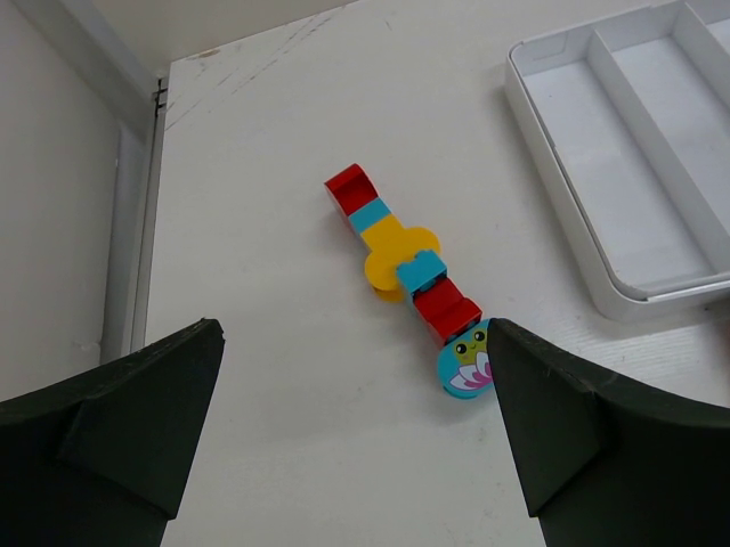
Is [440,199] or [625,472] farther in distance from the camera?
[440,199]

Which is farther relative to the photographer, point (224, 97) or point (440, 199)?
point (224, 97)

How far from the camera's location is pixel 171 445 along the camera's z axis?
4.51 inches

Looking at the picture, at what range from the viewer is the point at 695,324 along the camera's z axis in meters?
0.312

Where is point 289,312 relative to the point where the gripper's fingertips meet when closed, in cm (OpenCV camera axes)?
(-6.3, 1.2, 24.0)

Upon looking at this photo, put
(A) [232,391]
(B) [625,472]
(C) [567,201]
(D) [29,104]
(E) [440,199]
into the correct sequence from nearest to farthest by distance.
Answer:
1. (B) [625,472]
2. (C) [567,201]
3. (A) [232,391]
4. (E) [440,199]
5. (D) [29,104]

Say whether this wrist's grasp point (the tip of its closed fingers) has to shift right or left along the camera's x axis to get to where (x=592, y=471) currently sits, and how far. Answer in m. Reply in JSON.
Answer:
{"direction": "right", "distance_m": 0.047}

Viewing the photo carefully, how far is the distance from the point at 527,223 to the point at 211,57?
46.0cm

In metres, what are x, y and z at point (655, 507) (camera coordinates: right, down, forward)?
(0.042, 0.034, 0.065)

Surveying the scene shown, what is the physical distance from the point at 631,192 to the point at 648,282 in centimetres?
8.1

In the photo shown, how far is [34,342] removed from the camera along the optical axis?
0.408m

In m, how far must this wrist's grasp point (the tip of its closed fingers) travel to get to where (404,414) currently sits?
0.203

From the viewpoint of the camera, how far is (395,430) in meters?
0.328

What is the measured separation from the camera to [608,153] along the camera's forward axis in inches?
14.91

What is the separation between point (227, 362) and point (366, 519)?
0.170 metres

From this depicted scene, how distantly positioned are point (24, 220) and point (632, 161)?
1.846 ft

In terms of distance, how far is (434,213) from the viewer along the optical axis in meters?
0.398

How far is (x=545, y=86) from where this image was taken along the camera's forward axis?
0.427 m

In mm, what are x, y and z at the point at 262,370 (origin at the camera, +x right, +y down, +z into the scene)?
(-88, 76, 372)

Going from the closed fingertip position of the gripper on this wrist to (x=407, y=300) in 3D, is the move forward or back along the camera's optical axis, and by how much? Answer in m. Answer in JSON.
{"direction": "forward", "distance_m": 0.177}

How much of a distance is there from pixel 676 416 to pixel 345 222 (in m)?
0.360

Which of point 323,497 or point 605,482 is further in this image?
point 323,497

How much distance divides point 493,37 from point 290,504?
0.489m

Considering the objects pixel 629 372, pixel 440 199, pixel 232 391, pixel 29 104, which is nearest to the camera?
pixel 629 372

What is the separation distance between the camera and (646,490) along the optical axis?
0.065 m

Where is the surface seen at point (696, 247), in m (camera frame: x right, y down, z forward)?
(0.243, -0.024, 0.327)

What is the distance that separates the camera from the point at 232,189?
46.7 cm
